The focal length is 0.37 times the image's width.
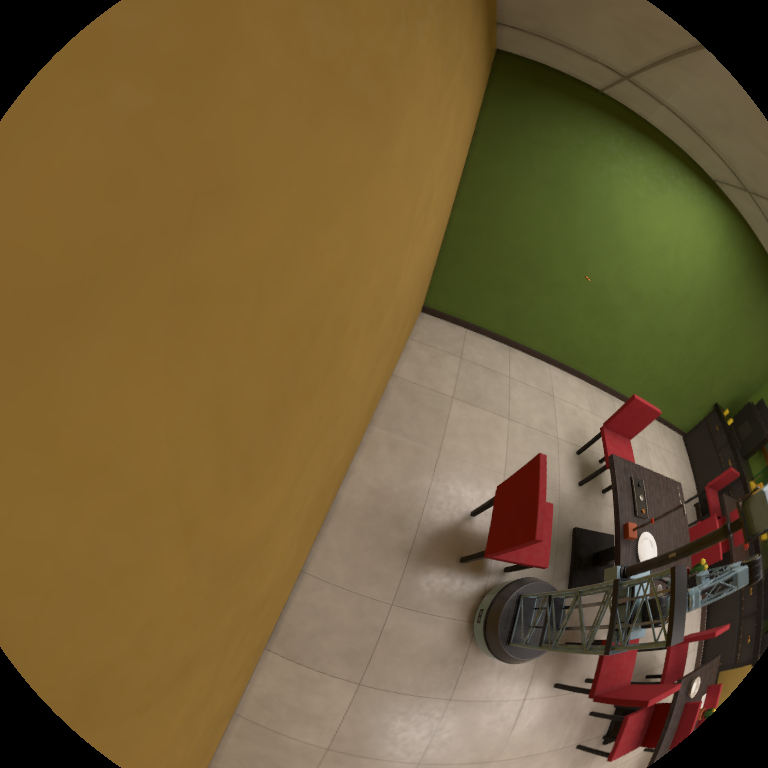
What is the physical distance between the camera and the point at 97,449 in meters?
0.135

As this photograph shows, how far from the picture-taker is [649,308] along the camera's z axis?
2122 millimetres

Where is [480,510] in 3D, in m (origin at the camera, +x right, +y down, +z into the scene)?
(0.656, 0.859, 1.698)

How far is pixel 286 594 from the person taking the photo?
118.3cm

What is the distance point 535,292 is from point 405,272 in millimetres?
2173

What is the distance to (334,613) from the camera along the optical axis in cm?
126.6

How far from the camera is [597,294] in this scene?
2356mm

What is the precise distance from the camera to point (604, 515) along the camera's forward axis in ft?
6.202

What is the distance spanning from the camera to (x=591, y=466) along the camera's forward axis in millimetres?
2246

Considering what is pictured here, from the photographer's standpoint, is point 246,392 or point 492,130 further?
point 492,130

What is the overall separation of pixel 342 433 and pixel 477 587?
143.5 cm

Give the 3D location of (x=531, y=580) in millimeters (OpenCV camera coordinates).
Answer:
(929, 1237, 1291)

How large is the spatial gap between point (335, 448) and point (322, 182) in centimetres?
102.6

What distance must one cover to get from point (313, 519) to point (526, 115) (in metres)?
3.456

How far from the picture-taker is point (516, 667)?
1047mm

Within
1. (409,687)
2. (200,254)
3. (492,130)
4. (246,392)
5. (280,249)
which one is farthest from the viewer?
(492,130)

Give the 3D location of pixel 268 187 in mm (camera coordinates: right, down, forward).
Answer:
(-121, -206, 227)

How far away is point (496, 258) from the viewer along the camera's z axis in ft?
8.483

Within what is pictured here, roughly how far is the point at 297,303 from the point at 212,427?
22.3 cm

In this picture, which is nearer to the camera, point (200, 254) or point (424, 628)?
point (200, 254)

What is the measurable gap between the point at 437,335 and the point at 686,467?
4.651m

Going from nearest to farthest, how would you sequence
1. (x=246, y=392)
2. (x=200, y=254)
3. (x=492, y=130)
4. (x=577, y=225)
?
(x=200, y=254) → (x=246, y=392) → (x=492, y=130) → (x=577, y=225)

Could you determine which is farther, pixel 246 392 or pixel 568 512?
pixel 568 512
